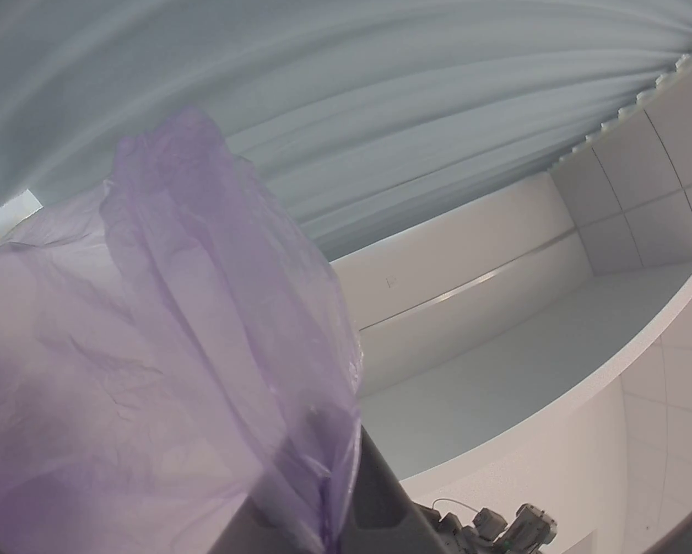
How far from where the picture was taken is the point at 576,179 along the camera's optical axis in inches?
76.05

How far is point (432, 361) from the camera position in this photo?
2152 millimetres

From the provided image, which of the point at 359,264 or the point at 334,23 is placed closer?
the point at 334,23

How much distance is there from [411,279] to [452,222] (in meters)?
0.560

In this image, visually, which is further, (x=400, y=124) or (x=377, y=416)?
(x=377, y=416)

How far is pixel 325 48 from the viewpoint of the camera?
42.5 cm

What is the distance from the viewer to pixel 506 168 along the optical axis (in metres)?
1.500

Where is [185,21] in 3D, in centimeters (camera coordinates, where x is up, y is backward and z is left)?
(33.7, -25.5, 20.4)

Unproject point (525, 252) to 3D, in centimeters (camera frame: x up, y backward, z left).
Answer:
(19.5, -218.4, -151.7)

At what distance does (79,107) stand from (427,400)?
2.130 meters

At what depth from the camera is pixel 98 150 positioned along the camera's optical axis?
0.386m

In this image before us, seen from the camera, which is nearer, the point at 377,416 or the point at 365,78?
the point at 365,78

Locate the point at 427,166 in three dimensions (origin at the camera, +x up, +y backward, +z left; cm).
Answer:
(43.6, -107.4, -33.1)

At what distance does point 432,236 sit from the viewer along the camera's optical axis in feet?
7.130

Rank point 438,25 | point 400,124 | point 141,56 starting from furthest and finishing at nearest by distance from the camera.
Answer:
point 400,124
point 438,25
point 141,56

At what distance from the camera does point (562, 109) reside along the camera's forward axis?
3.126 ft

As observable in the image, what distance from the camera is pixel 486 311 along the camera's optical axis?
2.168 meters

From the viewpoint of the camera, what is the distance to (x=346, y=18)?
30.5 cm

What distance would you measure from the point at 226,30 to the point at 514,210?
8.143ft

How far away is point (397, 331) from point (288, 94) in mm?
1924

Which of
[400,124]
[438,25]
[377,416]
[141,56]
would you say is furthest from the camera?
[377,416]

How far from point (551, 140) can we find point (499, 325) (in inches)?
56.19

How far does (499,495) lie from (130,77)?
68.75 inches
